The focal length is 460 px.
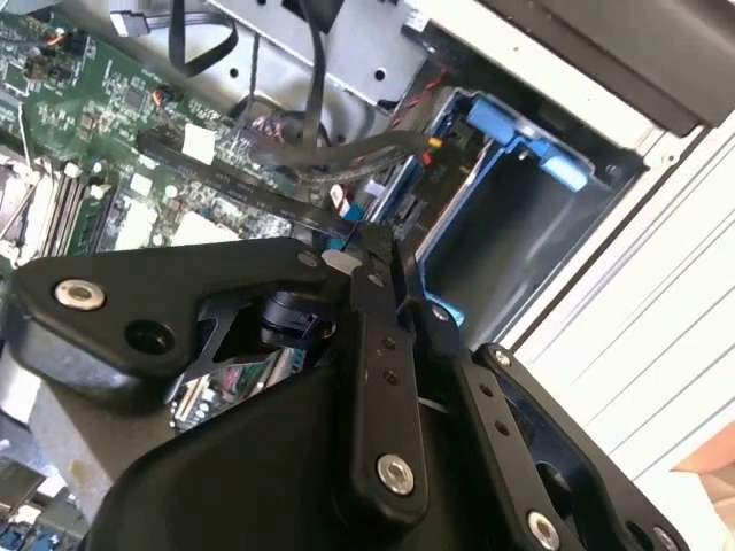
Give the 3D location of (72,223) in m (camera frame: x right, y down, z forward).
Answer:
(-0.203, -0.036, 0.310)

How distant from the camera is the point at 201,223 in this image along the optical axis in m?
0.32

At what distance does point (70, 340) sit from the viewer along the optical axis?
0.203ft

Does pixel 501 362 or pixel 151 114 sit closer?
pixel 501 362

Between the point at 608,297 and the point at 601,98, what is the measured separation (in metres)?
0.25

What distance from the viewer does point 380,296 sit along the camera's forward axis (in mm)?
111

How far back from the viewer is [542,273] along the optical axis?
7.27 inches

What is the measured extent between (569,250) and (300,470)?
14.2cm

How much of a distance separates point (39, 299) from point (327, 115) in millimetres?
261

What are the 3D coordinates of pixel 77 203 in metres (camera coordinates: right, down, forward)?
(-0.197, -0.048, 0.307)

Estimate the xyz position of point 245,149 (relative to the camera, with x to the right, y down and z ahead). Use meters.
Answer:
(-0.081, -0.084, 0.303)

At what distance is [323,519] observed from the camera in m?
0.06

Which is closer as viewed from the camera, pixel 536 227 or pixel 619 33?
pixel 619 33

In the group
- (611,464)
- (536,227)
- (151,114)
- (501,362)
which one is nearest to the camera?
(611,464)

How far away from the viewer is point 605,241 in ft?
0.52

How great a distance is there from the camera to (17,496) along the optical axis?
315mm

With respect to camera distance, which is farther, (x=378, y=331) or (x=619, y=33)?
(x=619, y=33)

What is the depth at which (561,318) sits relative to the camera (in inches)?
14.13

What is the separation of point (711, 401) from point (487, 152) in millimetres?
348

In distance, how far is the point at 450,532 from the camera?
6.7cm

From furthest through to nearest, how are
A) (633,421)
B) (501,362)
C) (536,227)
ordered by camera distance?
(633,421), (536,227), (501,362)

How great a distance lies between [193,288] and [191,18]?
26.5 centimetres

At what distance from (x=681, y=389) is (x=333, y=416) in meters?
0.40
